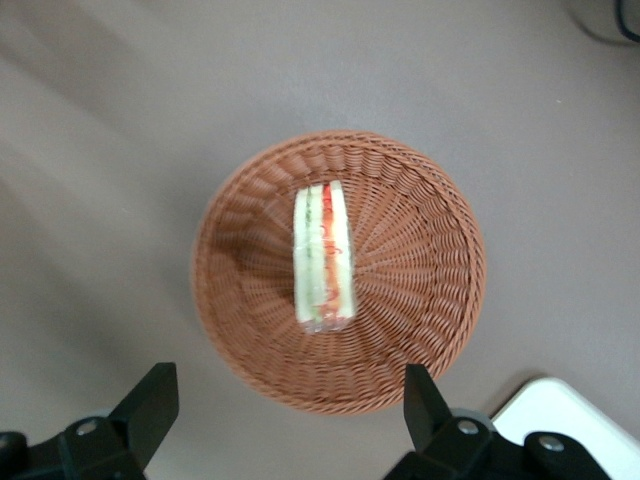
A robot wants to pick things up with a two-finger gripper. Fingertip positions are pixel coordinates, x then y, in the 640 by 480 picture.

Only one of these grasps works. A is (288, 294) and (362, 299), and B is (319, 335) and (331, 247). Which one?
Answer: A

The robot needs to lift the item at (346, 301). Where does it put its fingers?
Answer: [[279, 291], [371, 293]]

